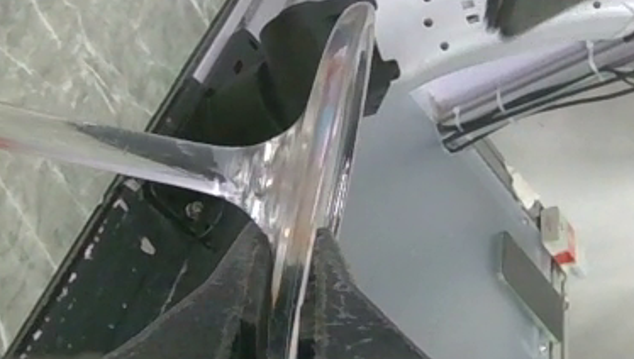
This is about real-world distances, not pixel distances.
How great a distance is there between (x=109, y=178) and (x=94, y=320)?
0.092m

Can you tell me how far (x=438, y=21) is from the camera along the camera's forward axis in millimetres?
461

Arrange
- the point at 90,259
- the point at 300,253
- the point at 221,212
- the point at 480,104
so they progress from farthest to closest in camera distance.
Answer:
the point at 480,104, the point at 221,212, the point at 90,259, the point at 300,253

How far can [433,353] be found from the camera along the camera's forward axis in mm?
665

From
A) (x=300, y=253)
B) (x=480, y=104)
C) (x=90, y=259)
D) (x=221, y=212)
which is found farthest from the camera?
(x=480, y=104)

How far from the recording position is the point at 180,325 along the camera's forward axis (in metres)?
0.094

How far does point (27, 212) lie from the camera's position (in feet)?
1.358

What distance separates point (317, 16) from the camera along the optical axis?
1.504 ft

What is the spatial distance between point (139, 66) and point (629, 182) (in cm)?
83.9

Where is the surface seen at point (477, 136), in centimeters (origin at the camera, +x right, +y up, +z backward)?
(18.1, 4.9, -82.6)

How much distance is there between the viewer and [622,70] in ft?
2.354

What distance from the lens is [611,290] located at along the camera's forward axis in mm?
1301

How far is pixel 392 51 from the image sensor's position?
457mm

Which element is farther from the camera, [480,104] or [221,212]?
[480,104]

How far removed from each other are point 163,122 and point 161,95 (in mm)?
24

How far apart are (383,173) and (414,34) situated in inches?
10.40

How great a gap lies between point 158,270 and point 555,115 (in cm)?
71.6

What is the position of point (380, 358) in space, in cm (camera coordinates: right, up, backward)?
(0.7, -2.0, -8.4)

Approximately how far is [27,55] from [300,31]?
169 mm

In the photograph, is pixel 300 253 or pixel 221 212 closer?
pixel 300 253

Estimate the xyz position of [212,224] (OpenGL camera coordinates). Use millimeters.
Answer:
(-72, -31, -508)

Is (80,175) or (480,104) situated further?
(480,104)

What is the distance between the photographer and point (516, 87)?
2.571ft
